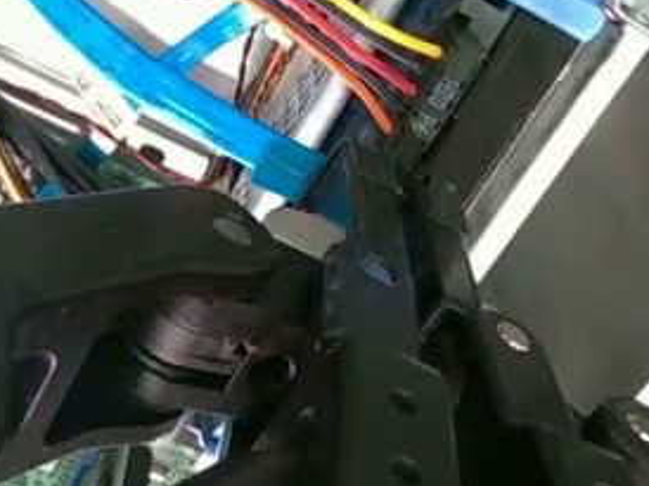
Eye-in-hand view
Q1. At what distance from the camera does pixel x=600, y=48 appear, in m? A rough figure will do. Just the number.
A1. 0.16

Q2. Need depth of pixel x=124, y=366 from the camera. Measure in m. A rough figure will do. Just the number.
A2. 0.11

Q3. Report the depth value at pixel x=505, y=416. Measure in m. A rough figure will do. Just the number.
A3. 0.11

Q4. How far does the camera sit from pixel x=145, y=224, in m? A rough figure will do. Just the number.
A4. 0.11

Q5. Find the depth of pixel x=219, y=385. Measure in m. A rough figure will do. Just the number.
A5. 0.12

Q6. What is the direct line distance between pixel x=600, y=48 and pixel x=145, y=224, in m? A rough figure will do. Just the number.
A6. 0.09

